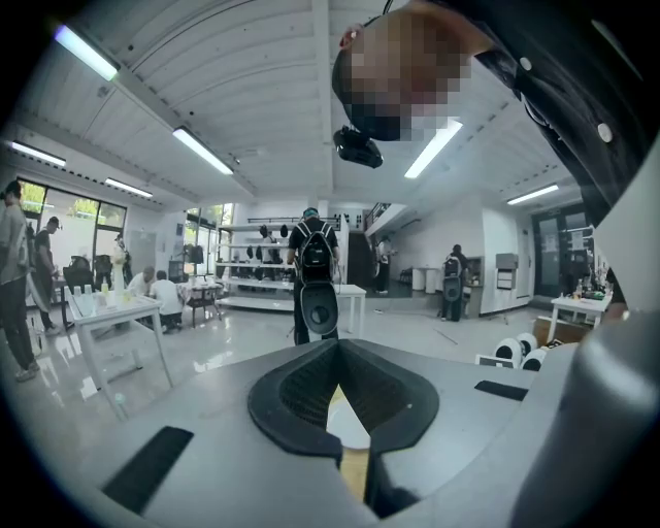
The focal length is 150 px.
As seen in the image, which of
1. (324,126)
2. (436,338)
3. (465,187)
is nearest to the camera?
(324,126)

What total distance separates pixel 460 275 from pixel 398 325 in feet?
5.32

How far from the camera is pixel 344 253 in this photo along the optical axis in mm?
5224

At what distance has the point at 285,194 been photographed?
3.33 metres

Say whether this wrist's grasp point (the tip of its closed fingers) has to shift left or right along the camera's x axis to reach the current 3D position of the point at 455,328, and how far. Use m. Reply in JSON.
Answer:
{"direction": "right", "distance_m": 2.065}

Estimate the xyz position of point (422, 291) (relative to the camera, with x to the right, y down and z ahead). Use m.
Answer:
(2.487, 0.794, 4.006)

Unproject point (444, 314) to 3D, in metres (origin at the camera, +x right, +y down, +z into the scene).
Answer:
(2.217, 1.017, 2.646)

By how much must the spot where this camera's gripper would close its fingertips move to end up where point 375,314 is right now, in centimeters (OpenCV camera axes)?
(85.8, 99.4, 294.8)

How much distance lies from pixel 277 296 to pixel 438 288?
13.371 ft

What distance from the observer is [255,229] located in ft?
9.68

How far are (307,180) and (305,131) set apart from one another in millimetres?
1348

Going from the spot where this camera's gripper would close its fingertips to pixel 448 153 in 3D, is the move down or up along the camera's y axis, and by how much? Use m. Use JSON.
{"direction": "up", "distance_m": 1.757}

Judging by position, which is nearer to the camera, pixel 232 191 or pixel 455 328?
pixel 455 328

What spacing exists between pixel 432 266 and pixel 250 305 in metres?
4.59

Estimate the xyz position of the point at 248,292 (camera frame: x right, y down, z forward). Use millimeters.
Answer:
(-2143, 734, 3587)

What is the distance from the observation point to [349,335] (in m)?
2.14

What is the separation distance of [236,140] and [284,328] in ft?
9.64

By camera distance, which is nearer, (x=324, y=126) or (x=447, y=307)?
(x=324, y=126)

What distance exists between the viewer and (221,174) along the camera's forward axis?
8.053 feet

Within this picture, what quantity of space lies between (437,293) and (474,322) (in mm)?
1260

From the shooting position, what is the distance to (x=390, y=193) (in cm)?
333.7

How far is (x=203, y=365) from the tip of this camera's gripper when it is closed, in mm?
1936

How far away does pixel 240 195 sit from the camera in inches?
129.49

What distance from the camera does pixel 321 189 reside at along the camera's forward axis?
10.788ft

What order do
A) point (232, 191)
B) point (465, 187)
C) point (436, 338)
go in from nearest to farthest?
point (436, 338) < point (465, 187) < point (232, 191)

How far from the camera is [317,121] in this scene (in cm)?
152.1

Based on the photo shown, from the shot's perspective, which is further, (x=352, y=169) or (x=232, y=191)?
(x=232, y=191)
